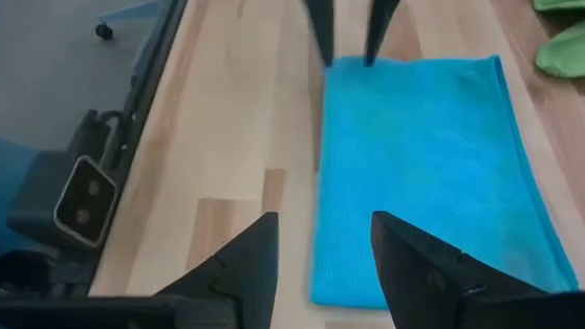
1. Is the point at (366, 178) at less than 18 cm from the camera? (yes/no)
no
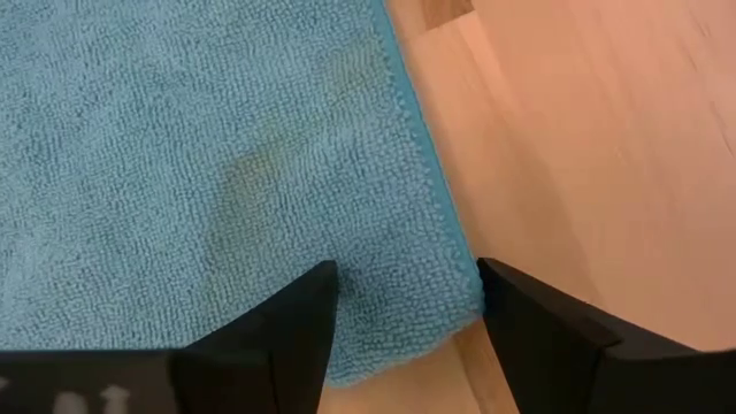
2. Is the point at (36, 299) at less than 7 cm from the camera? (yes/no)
no
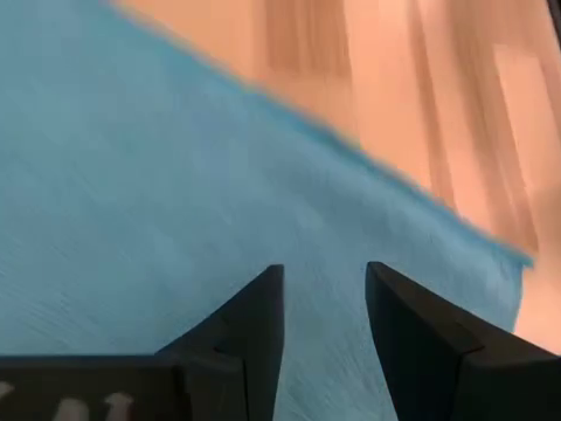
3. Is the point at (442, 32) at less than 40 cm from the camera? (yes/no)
yes
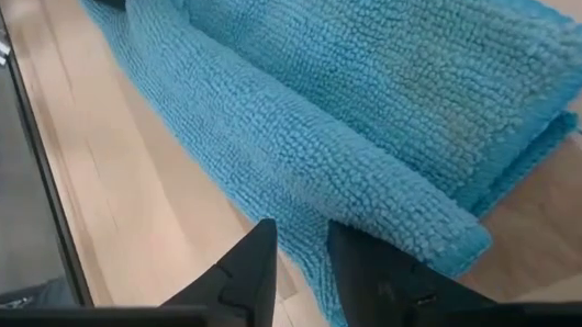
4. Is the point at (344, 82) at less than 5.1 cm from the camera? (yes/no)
no
